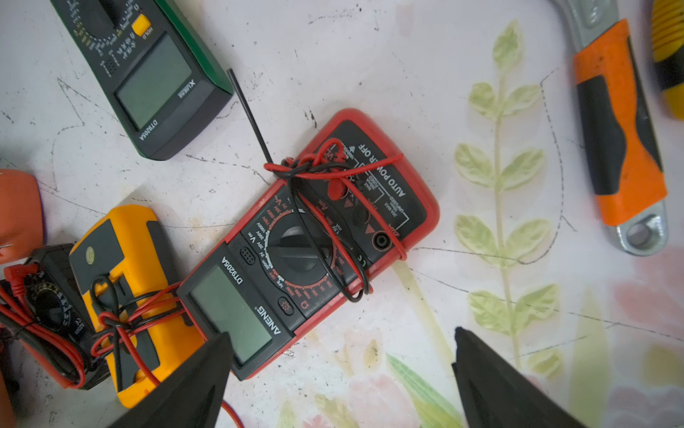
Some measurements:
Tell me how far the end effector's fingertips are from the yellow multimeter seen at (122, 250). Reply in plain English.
The distance from the fingertips to the yellow multimeter seen at (122, 250) is 7.3in.
